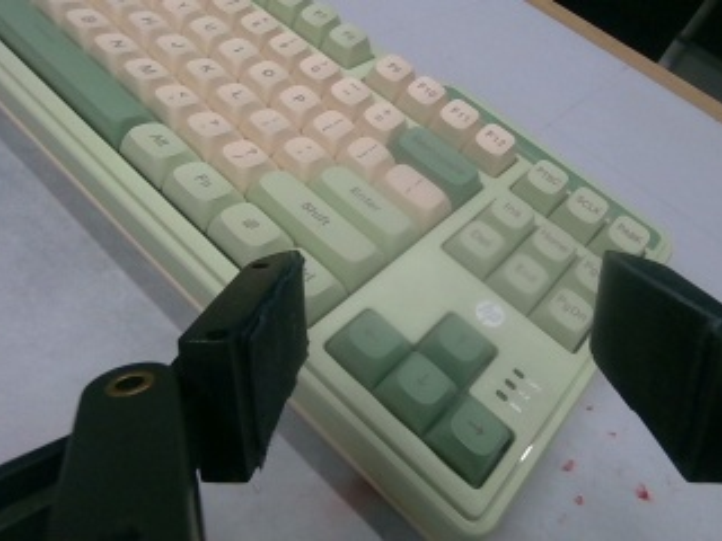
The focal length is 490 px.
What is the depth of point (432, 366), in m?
0.140
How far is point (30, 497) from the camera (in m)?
0.060
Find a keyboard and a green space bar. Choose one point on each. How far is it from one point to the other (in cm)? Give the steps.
Keyboard: at (258, 138), depth ≈ 18.0 cm
Green space bar: at (109, 107), depth ≈ 16.8 cm
Offset across the image ≈ 4.9 cm
Depth offset = 18.0 - 16.8 = 1.2 cm
Straight-line distance = √(offset across the image² + depth offset²) = √(4.9² + 1.2²) = 5.0 cm
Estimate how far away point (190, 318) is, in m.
0.159
